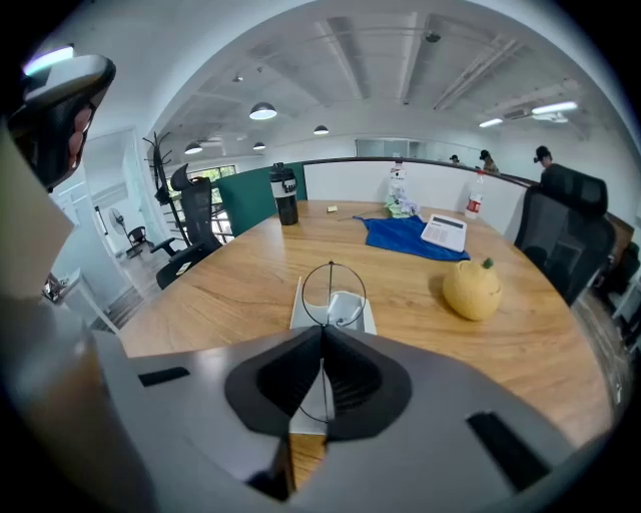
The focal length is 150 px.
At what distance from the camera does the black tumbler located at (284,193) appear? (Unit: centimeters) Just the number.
46.4

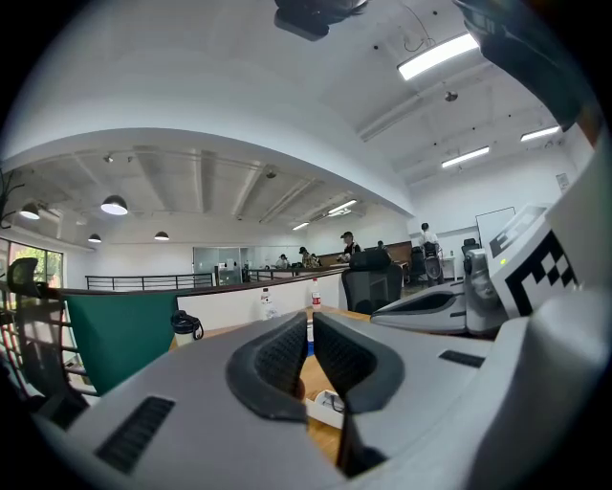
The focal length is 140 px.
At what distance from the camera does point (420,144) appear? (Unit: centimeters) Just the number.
219.4

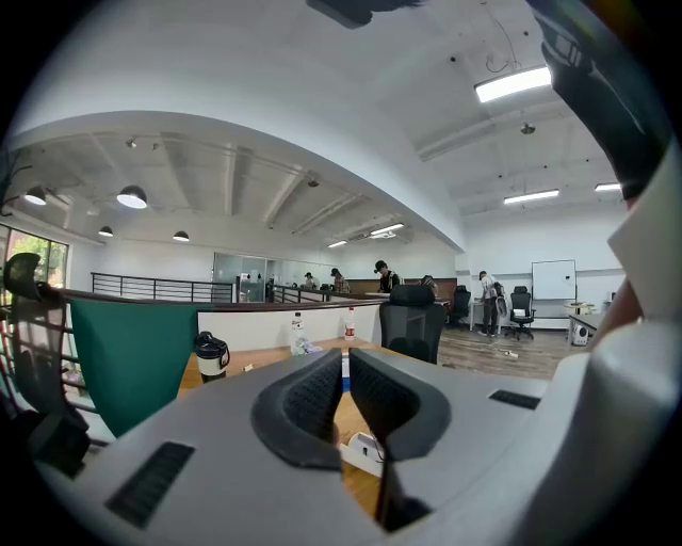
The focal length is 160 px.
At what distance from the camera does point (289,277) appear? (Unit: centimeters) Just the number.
467.8

